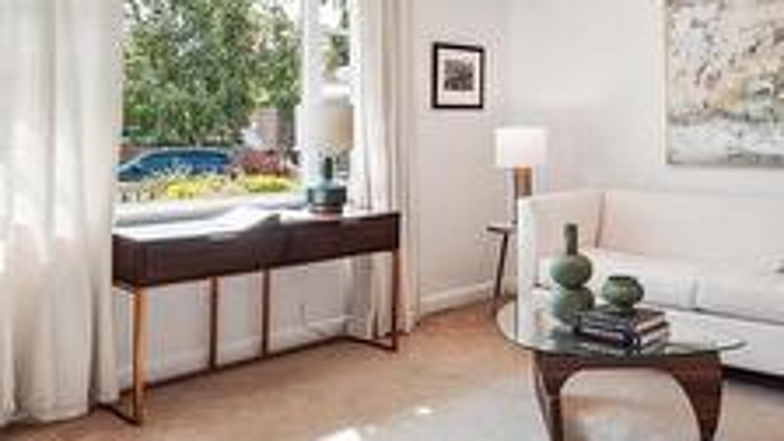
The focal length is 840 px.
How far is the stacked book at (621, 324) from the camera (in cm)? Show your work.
Edge pixels: (574, 327), (669, 329)
Real span ≈ 34.8 cm
Span in the image = √((669 - 574)² + (329 - 327)²) = 95 px
Depth = focal length × real span / span in the image = 840 × 34.8 / 95 = 307.7 cm
